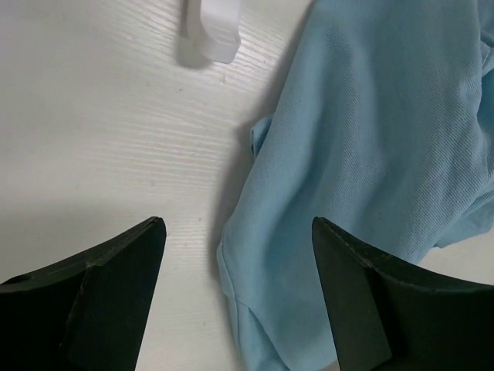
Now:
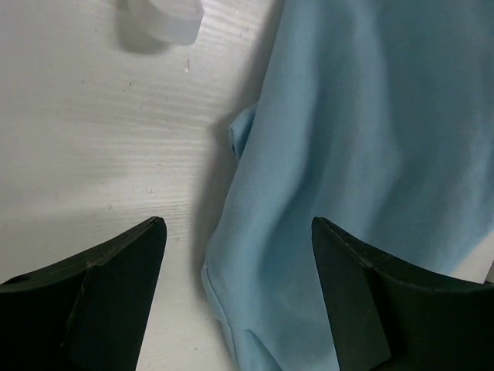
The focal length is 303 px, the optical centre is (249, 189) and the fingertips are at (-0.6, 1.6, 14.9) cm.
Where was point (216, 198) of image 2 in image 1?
[235, 188]
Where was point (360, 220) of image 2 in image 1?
[351, 212]
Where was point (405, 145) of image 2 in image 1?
[388, 151]
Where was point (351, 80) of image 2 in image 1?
[348, 100]
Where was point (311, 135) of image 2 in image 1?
[314, 141]
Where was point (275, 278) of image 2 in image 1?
[278, 263]
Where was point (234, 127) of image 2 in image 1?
[254, 130]
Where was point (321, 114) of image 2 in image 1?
[323, 125]
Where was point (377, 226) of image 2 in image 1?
[364, 217]
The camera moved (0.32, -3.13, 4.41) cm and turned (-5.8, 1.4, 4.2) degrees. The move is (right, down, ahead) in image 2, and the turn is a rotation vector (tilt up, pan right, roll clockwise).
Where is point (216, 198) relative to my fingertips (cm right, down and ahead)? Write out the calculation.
Same point in image 1: (235, 188)
Lens distortion: small
Corrected for the turn = (235, 188) rotated by (5.8, -1.4, -4.2) degrees = (226, 159)
Shift in y = 159 - 198 = -39 px
Pixels from centre = 159 - 189 = -30 px
Depth = (focal length * move down - pixels from centre * move ahead) / shift = (303 * (-3.13) - (-30) * 4.41) / (-39) = (-948.39 - (-132.3)) / (-39) = -816.09 / (-39) = 20.9 cm
Right of the camera = (x - centre x) * depth / focal length = (216 - 249) * 20.9 / 303 = -2.3 cm
Down from the camera = (y - centre y) * depth / focal length = (198 - 189) * 20.9 / 303 = 0.6 cm
From the fingertips = (right, down, depth) - fingertips = (-2.3, 0.6, 20.9) - (-0.6, 1.6, 14.9) = (-1.7, -1.0, 6.0) cm
Between the fingers? no
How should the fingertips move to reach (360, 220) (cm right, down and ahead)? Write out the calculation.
Same point in image 1: (351, 212)
Lens distortion: small
Corrected for the turn = (351, 212) rotated by (5.8, -1.4, -4.2) degrees = (343, 174)
Shift in y = 174 - 220 = -46 px
Pixels from centre = 174 - 189 = -15 px
Depth = (focal length * move down - pixels from centre * move ahead) / shift = (303 * (-3.13) - (-15) * 4.41) / (-46) = (-948.39 - (-66.15)) / (-46) = -882.24 / (-46) = 19.2 cm
Right of the camera = (x - centre x) * depth / focal length = (360 - 249) * 19.2 / 303 = 7.0 cm
Down from the camera = (y - centre y) * depth / focal length = (220 - 189) * 19.2 / 303 = 2.0 cm
From the fingertips = (right, down, depth) - fingertips = (7.0, 2.0, 19.2) - (-0.6, 1.6, 14.9) = (7.6, 0.4, 4.3) cm
Between the fingers? no
